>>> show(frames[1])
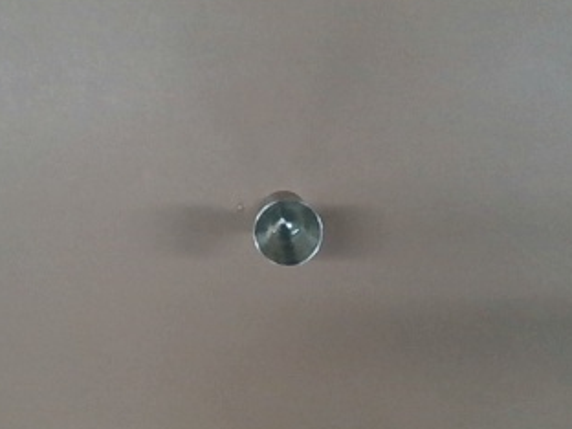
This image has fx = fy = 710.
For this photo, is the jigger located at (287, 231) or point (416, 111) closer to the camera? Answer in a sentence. The jigger located at (287, 231) is the nearer one.
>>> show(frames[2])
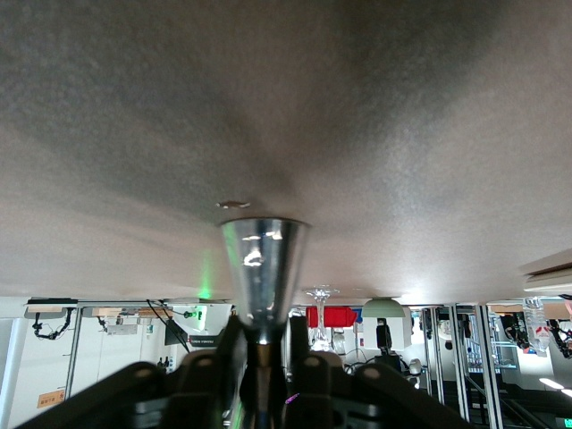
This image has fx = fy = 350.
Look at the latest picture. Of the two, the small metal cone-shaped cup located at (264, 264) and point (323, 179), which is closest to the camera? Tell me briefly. Point (323, 179), it seems.
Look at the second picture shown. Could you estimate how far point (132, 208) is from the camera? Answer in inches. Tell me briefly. 5 inches from the camera.
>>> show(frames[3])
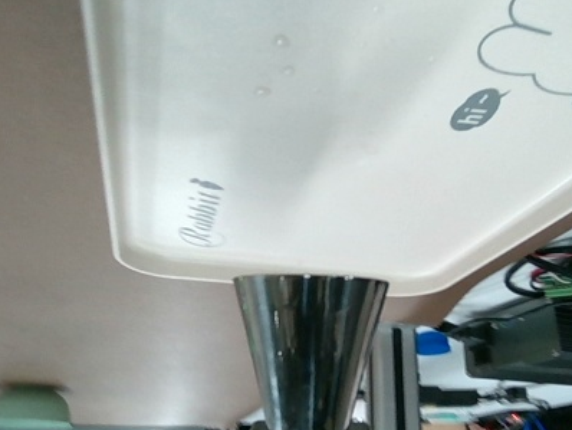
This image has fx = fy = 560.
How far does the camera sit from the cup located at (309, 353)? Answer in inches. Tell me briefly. 5 inches, roughly.
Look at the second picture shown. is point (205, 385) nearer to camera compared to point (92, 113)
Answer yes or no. No
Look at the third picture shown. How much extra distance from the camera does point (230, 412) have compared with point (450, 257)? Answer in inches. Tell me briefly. Estimated 34 inches.
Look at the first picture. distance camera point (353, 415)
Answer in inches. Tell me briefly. Close to 25 inches.
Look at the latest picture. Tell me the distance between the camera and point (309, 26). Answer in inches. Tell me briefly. Approximately 7 inches.
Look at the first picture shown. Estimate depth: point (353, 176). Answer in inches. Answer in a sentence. Its depth is about 24 inches.
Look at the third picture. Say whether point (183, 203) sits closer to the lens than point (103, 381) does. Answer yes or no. Yes
